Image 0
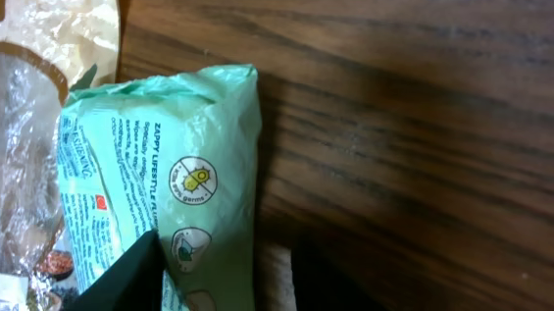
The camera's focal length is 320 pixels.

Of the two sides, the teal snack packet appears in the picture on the left.
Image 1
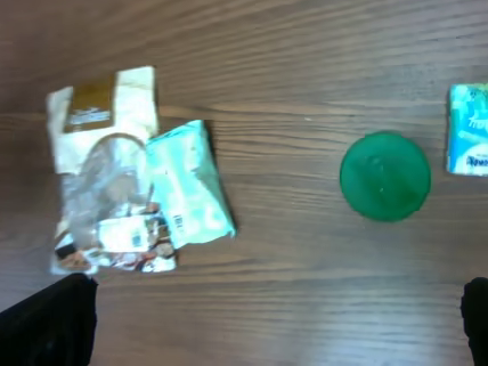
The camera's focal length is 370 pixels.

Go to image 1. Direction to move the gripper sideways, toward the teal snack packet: right.
